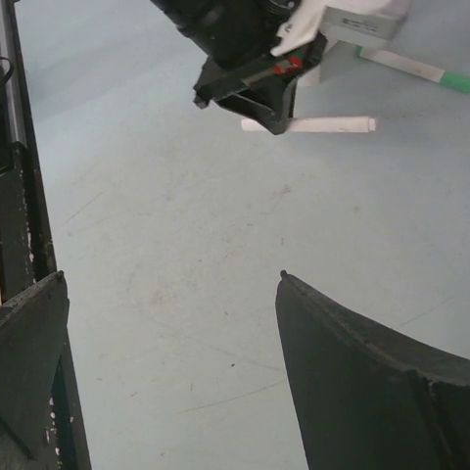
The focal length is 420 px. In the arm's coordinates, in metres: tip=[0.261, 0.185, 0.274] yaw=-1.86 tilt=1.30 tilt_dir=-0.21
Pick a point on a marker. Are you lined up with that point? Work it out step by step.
Marker: at (453, 80)
Spot straight below the gripper: (254, 362)
Gap right in the picture ≈ 0.217 m
Gap up in the picture ≈ 0.259 m
Picture right, in the arm's axes = (cos(yaw), sin(yaw)) = (cos(-1.86), sin(-1.86)) = (-0.285, -0.958)
Picture up, in the arm's axes = (-sin(yaw), cos(yaw)) = (0.958, -0.285)
Move = gap right × picture right + gap up × picture up = 0.217 × (-0.285, -0.958) + 0.259 × (0.958, -0.285) = (0.186, -0.282) m
Target = tip + move = (0.261, 0.185) + (0.186, -0.282) = (0.447, -0.097) m
Distance to move = √(0.186² + (-0.282)²) = 0.338 m
Lined up (within 0.02 m)? 0.338 ≥ 0.02, so no
